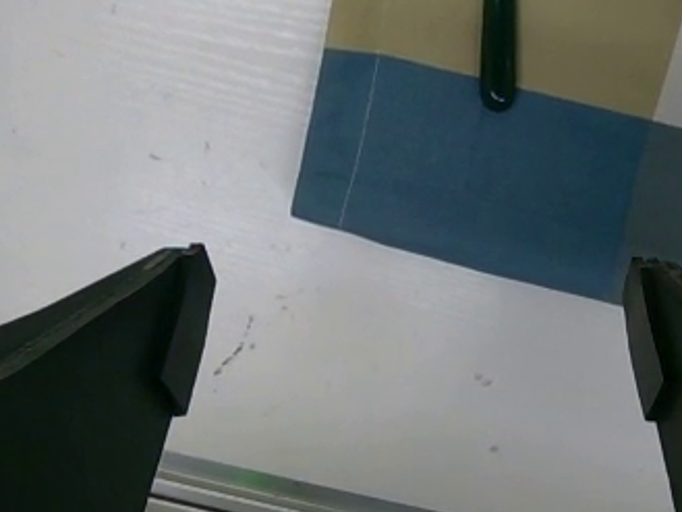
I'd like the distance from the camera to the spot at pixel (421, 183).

36.4 centimetres

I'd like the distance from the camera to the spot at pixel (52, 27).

37.5 centimetres

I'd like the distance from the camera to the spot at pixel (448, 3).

33.4 centimetres

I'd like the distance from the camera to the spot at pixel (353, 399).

42.2 centimetres

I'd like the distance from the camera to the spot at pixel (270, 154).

37.9 centimetres

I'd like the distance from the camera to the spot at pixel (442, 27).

33.8 centimetres

